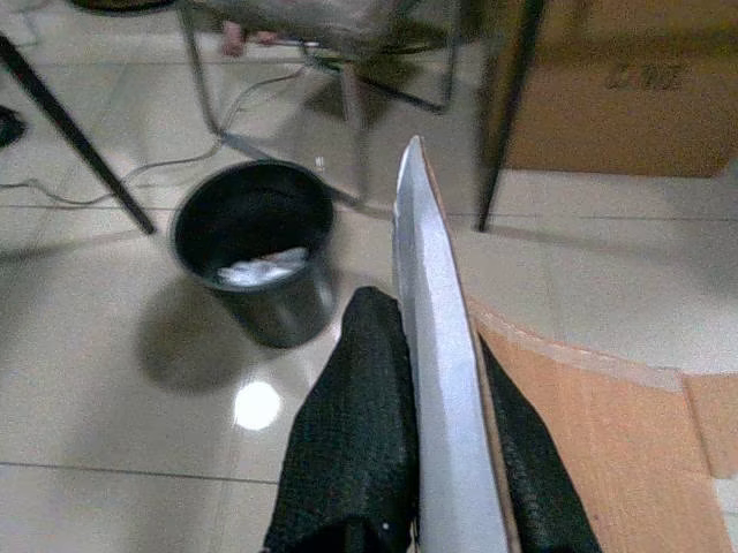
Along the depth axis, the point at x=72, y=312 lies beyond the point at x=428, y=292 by 0.845 metres.
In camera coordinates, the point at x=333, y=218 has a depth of 0.721 metres.
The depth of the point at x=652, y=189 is 0.984 metres.
